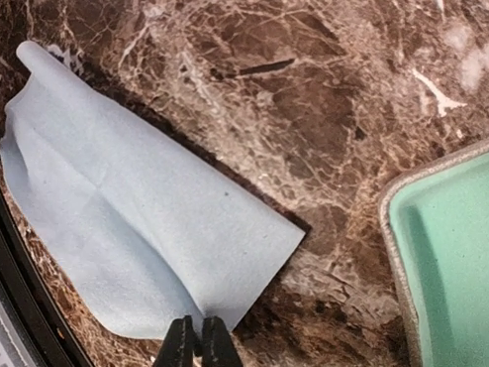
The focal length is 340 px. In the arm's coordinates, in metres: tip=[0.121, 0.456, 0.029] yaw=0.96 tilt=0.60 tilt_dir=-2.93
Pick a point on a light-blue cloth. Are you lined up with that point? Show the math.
Light-blue cloth: pixel (159, 240)
Where the gripper would land if lowered vertically: (218, 310)
Error right in the picture ≈ -0.019 m
Error up in the picture ≈ 0.024 m
Picture right, in the arm's axes = (cos(yaw), sin(yaw)) = (cos(0.96), sin(0.96)) = (0.574, 0.819)
Picture up, in the arm's axes = (-sin(yaw), cos(yaw)) = (-0.819, 0.574)
Move = error right * picture right + error up * picture up = -0.019 * (0.574, 0.819) + 0.024 * (-0.819, 0.574) = (-0.031, -0.002) m
Goal = tip + move = (0.121, 0.456) + (-0.031, -0.002) = (0.090, 0.454) m
Distance to move = sqrt((-0.031)^2 + (-0.002)^2) = 0.031 m
Lined up (within 0.02 m)? 0.031 >= 0.02, so no
